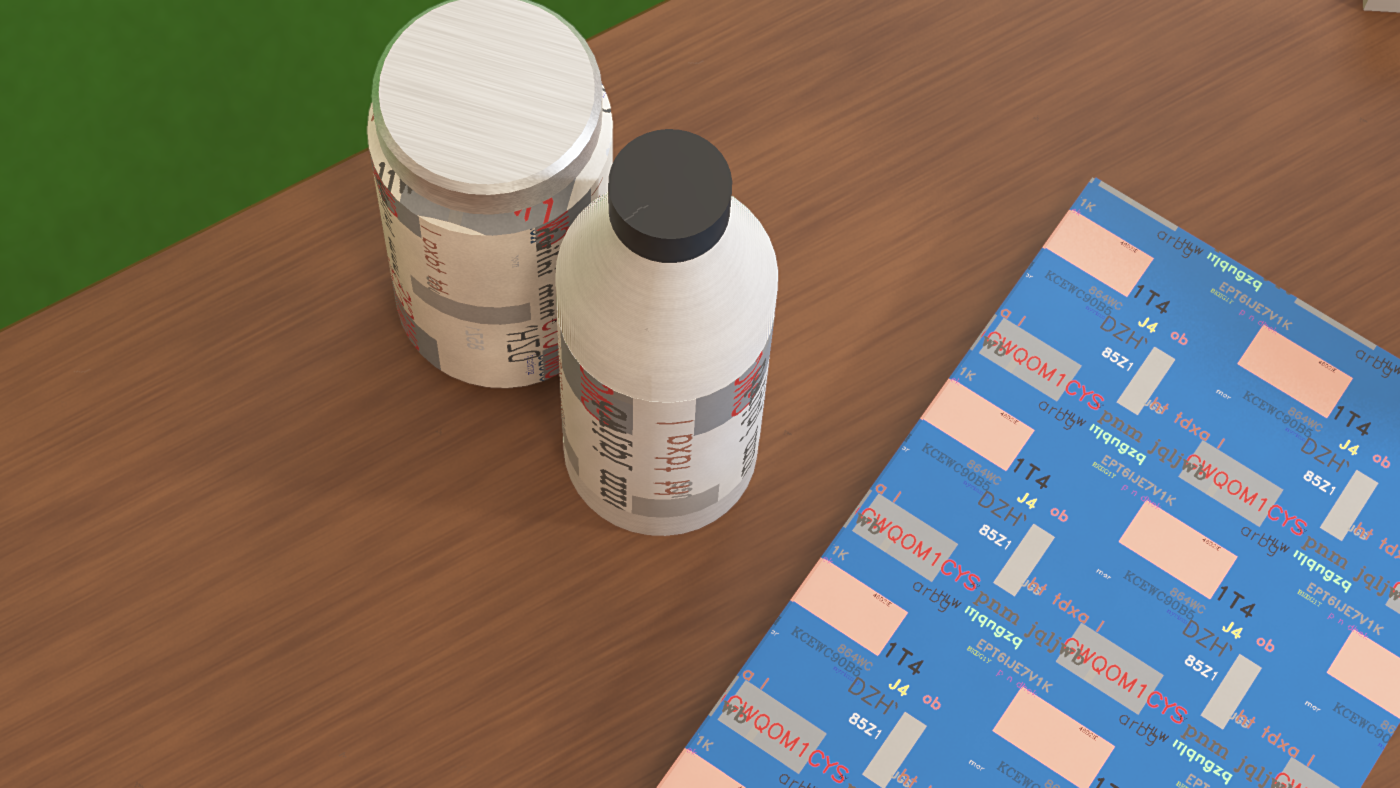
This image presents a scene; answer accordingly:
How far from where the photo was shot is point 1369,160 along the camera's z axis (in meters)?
0.853

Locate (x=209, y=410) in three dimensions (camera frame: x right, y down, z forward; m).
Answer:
(-0.145, 0.005, 0.808)

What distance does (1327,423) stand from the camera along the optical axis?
2.593 ft

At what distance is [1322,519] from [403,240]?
10.73 inches

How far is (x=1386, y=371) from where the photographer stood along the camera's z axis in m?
0.797

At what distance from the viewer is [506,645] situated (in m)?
0.781

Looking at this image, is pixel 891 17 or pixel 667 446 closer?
pixel 667 446

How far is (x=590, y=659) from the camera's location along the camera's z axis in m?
0.780

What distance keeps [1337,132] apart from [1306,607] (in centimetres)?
17.0

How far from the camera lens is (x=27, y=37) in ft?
4.176

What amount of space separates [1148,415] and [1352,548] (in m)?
0.069

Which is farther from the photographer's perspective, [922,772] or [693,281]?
[922,772]

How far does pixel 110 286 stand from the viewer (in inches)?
32.41

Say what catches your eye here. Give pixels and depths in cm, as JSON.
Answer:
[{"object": "jar", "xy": [485, 179], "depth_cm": 70.0}]

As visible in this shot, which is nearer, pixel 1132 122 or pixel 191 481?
pixel 191 481

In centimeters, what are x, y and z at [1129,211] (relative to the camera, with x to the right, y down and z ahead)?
(12.9, -5.5, 81.6)

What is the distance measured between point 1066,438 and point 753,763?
13.3cm

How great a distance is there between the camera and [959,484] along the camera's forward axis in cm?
77.9
